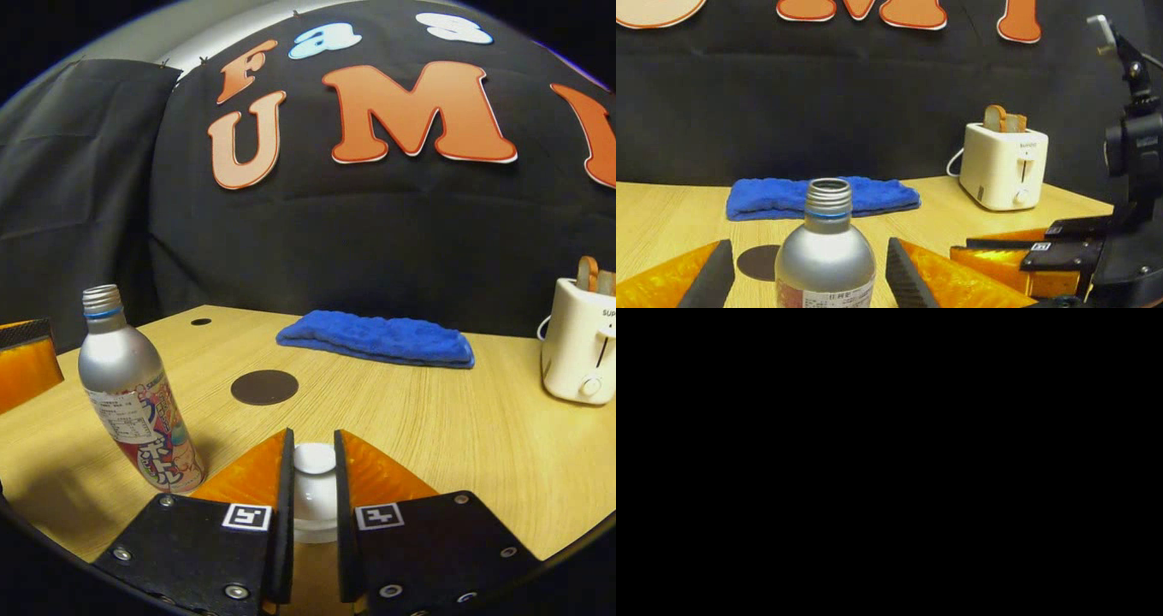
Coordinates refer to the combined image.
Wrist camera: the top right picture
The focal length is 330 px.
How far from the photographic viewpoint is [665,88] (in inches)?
19.39

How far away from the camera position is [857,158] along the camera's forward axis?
0.68 m

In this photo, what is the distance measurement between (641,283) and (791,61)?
1.792 ft

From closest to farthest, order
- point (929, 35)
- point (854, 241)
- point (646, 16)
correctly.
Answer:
point (854, 241), point (646, 16), point (929, 35)

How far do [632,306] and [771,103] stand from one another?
552mm

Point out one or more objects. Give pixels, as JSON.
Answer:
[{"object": "water bottle", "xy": [823, 291]}]

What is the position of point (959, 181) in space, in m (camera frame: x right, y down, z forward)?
(0.167, 0.077, 0.761)

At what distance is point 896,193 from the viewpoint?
591mm

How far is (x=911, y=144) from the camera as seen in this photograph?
721 millimetres

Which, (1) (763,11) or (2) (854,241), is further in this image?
(1) (763,11)

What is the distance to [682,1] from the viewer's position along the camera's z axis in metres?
0.45

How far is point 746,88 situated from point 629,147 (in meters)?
0.29

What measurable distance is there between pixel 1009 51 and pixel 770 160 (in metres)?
0.61

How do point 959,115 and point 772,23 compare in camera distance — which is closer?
point 772,23

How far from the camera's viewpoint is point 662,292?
85 millimetres

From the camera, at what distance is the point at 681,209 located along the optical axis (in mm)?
463

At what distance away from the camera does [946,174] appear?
0.78 m

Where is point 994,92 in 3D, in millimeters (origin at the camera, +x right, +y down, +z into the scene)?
(252, -151, 726)
